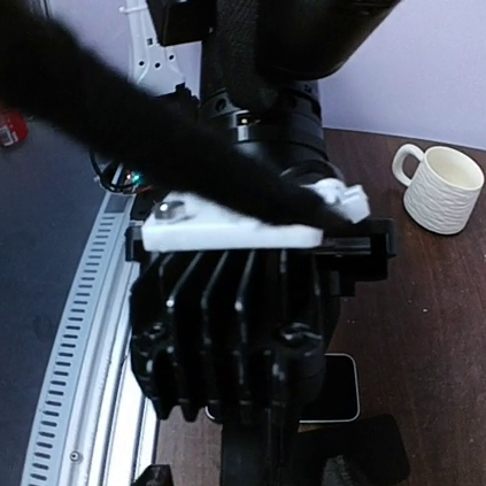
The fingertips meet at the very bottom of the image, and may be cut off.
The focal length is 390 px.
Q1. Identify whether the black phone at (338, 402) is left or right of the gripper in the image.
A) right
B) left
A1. A) right

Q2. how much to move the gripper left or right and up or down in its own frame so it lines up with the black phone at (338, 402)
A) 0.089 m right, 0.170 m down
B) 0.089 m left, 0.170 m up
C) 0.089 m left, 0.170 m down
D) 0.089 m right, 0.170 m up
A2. A) 0.089 m right, 0.170 m down

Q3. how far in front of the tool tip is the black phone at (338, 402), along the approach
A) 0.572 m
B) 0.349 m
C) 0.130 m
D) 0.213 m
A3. D) 0.213 m

